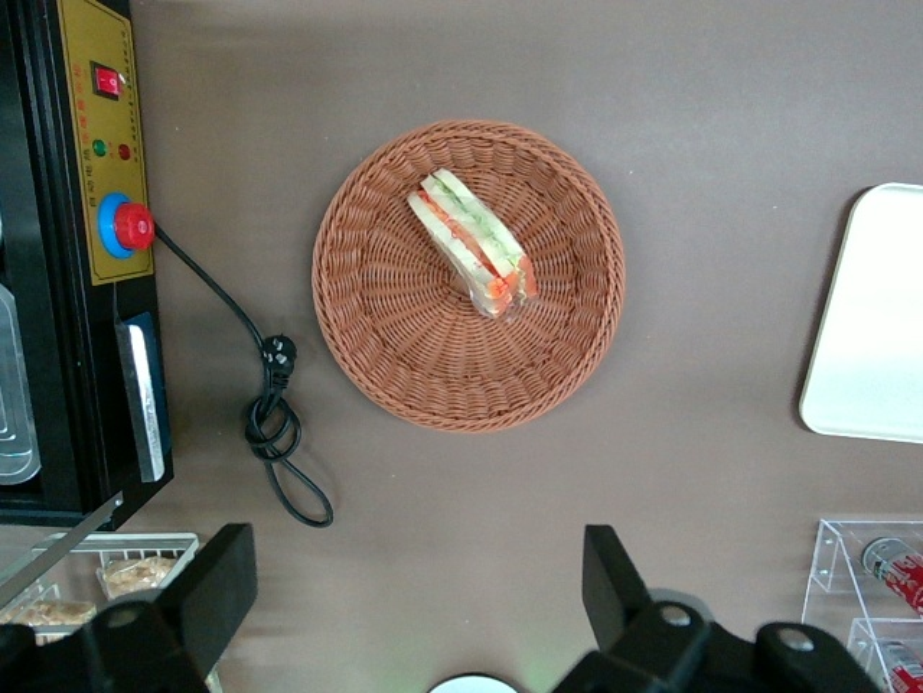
1. Does a tool sliding straight from the plug at x=280, y=354 to the small triangular wedge sandwich at x=472, y=243 move toward the image's right edge?
yes
2. If the plug at x=280, y=354 drifted to the left in the image and the small triangular wedge sandwich at x=472, y=243 didn't move, would the two get closer horizontally?
no
3. Would turning the camera to the left make the flat rectangular cream-beige plastic tray at x=873, y=312 drift toward the edge of the frame?
yes
